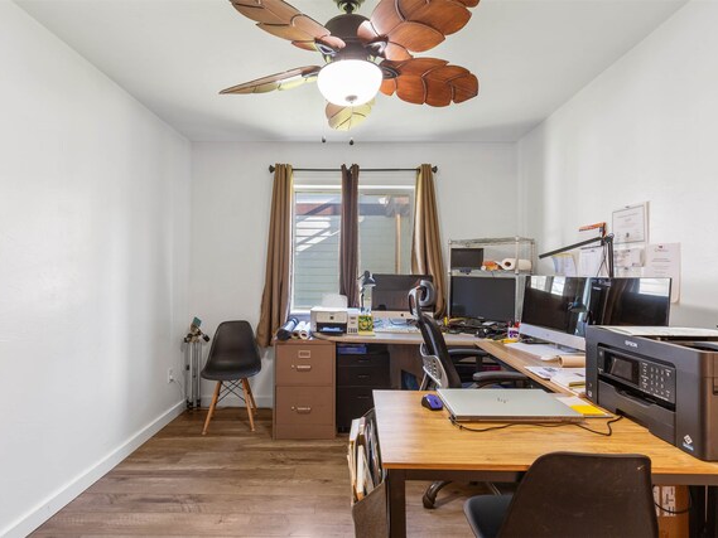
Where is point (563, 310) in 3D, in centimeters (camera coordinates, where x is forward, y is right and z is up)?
(222, 123, -25)

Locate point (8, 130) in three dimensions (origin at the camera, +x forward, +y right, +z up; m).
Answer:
(1.66, -1.65, 0.65)

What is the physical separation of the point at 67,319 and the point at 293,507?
167 cm

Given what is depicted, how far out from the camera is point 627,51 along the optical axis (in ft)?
6.89

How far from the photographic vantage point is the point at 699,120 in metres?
1.68

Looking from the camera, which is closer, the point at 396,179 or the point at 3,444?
the point at 3,444

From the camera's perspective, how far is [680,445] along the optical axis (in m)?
1.07

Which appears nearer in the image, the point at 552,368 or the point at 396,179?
the point at 552,368

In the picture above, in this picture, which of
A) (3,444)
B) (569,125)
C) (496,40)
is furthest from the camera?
(569,125)

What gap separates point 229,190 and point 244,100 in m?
1.10

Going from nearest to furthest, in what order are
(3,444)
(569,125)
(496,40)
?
1. (3,444)
2. (496,40)
3. (569,125)

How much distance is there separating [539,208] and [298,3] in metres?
2.49

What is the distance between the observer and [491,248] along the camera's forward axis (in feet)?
11.6

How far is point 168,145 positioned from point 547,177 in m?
3.26

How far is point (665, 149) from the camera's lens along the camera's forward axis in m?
1.86

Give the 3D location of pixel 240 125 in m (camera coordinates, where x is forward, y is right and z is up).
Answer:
(3.12, -1.03, 1.25)

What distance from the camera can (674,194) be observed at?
1.82 metres

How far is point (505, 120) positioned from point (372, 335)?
2106 millimetres

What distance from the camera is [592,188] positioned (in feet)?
8.03

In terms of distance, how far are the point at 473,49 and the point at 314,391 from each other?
8.45ft

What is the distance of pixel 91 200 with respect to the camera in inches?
86.7

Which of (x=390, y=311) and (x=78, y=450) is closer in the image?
(x=78, y=450)

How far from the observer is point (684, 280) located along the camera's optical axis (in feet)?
5.80
